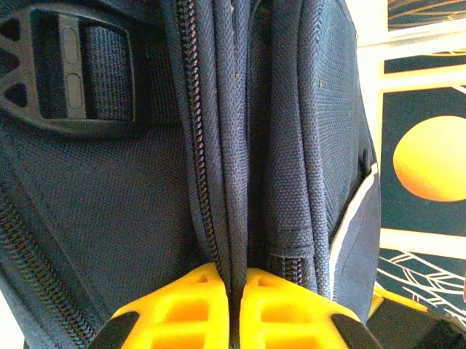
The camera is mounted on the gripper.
Prompt: Tell me the gap between the fingertips and the black plastic buckle.
A. 170 millimetres
B. 81 millimetres
C. 39 millimetres
Response: B

Prompt: how do i move the hand so it points straight at the bag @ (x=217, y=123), left/right and up/down
A. 5 millimetres to the left, 51 millimetres down
B. 5 millimetres to the left, 51 millimetres up
Response: B

Prompt: What's the z-distance of the bag from the camera?
A. 50 millimetres
B. 74 millimetres
Response: B

